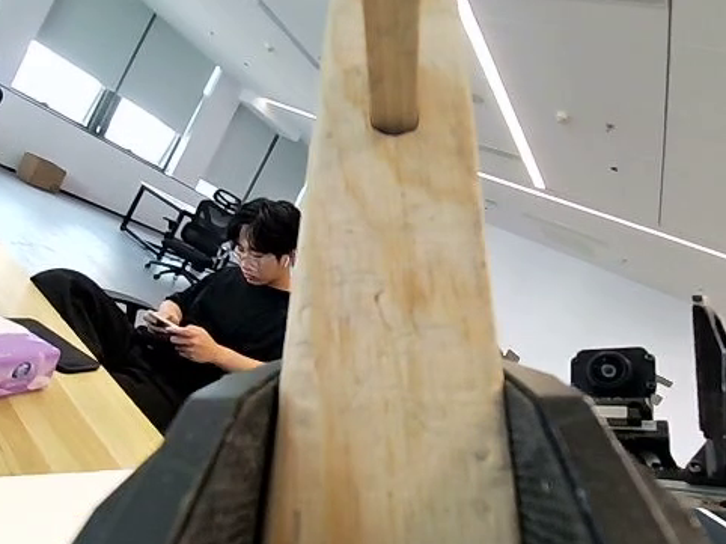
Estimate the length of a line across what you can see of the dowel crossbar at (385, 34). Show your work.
Real size ≈ 1.1 cm
Edges: (365, 34), (419, 34)
Size in pixels = 419 - 365 = 54 px
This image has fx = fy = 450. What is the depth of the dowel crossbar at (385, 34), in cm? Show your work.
Depth = focal length × real size / size in pixels = 450 × 1.1 / 54 = 9.2 cm
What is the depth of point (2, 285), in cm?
86.2
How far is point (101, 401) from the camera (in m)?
0.700
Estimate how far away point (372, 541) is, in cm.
7.3
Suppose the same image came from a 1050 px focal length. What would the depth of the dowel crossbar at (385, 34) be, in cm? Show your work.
Depth = focal length × real size / size in pixels = 1050 × 1.1 / 54 = 21.4 cm
